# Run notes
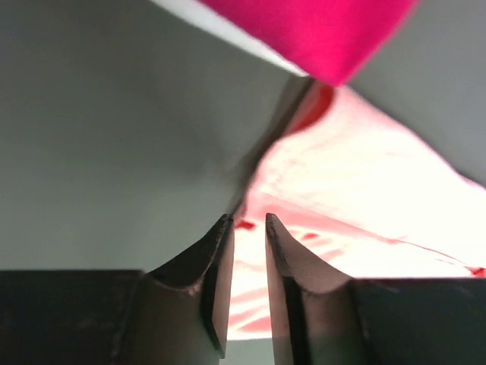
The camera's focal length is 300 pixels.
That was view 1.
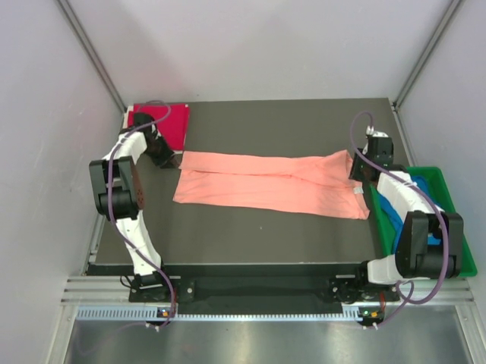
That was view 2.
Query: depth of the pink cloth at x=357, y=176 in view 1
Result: 20.0 centimetres
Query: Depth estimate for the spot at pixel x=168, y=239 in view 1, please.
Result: 17.7 centimetres
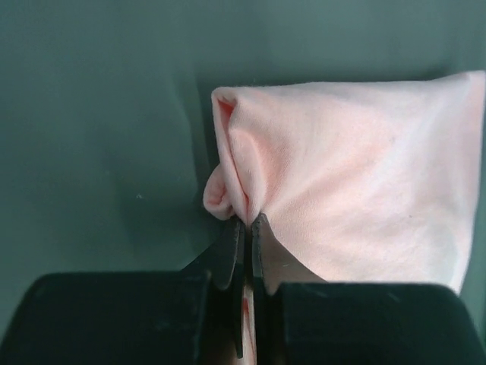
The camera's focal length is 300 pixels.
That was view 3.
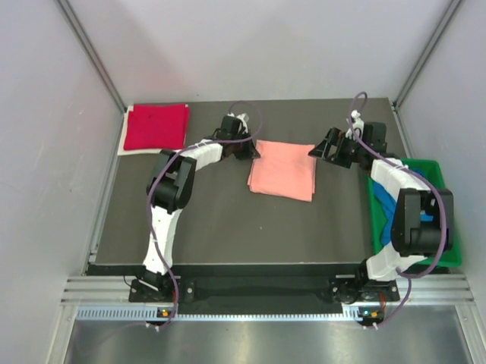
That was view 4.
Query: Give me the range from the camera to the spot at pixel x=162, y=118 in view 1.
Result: 13.5 centimetres
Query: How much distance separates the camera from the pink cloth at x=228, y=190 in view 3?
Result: 13.0 centimetres
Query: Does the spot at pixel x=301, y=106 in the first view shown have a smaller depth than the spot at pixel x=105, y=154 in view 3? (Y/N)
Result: N
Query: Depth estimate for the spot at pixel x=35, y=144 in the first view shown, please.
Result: 12.3 centimetres
